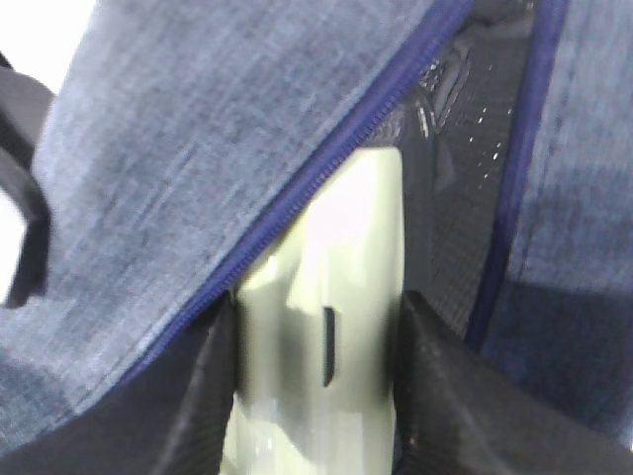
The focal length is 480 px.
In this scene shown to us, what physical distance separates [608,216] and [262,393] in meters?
0.09

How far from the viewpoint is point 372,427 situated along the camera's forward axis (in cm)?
10.6

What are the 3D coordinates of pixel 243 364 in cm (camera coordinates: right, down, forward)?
(-1.7, 3.3, 10.9)

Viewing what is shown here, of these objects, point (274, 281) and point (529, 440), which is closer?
point (529, 440)

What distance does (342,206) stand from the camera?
9.6cm

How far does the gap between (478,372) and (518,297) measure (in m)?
0.04

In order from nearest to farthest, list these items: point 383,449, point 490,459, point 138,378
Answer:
point 490,459
point 138,378
point 383,449

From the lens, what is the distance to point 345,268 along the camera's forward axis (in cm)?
9.7

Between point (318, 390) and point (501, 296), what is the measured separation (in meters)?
0.05

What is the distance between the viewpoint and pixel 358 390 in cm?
10.2

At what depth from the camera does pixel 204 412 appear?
8.3 cm

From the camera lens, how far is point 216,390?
0.09m

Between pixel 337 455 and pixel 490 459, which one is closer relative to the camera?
pixel 490 459

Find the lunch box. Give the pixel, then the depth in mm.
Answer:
(321, 327), 98 mm

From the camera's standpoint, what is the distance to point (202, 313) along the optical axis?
0.11 metres

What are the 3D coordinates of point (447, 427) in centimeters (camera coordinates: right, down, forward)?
(1.9, 3.1, 7.3)

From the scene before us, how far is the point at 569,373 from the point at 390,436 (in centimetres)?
4.5

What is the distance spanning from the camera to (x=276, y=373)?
0.10 meters
